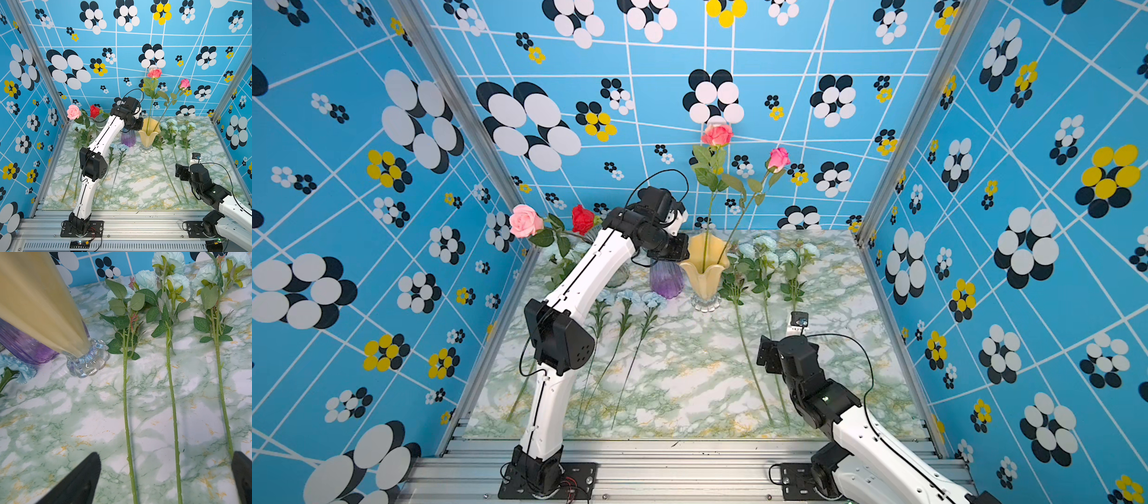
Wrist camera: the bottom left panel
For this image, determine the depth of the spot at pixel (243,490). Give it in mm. Close to 69 mm.
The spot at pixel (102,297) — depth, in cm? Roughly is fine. Approximately 48 cm.
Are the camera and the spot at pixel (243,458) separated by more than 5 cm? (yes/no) yes
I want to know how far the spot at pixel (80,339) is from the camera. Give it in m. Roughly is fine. 0.27 m.
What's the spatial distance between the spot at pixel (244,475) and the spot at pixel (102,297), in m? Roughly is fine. The distance is about 0.51 m.
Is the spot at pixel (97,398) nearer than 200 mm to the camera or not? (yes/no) no
